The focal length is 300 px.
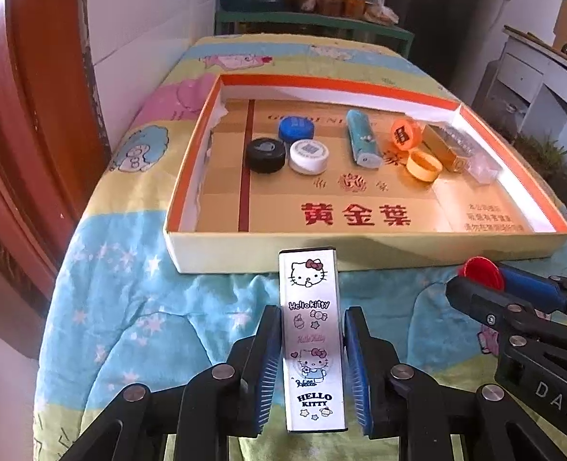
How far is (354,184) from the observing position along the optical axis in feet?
0.704

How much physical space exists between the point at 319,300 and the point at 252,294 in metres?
0.043

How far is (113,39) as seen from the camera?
0.227 m

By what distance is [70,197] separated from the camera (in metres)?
0.208

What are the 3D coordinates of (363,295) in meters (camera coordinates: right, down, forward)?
(0.043, 0.035, 0.156)

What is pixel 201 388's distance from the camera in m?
0.070

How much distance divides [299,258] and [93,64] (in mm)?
259

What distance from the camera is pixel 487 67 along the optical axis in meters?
1.368

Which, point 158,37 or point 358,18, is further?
point 358,18

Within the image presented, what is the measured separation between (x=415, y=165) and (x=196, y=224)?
172 millimetres

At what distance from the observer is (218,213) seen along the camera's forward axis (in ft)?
0.616

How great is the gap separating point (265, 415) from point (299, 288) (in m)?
0.058

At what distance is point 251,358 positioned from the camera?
8.6cm

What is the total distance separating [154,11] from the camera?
0.319m

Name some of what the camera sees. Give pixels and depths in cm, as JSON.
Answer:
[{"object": "white Hello Kitty box", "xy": [312, 326], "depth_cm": 11.5}]

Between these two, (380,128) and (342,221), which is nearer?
(342,221)

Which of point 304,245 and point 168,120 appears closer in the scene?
point 304,245

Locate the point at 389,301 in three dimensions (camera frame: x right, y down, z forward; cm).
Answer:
(5.8, 4.0, 15.4)
